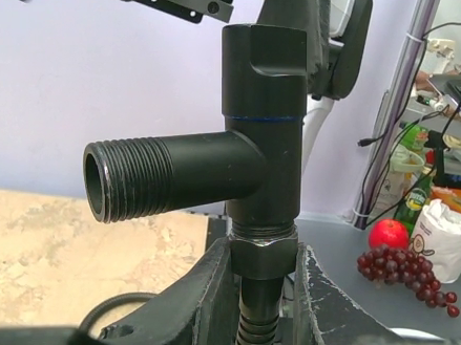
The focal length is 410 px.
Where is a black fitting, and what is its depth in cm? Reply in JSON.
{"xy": [148, 176], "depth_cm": 9.9}
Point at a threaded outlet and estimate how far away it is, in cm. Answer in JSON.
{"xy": [255, 337], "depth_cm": 13.9}
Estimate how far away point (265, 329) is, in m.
0.138
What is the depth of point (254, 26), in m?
0.114
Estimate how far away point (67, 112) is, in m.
0.786
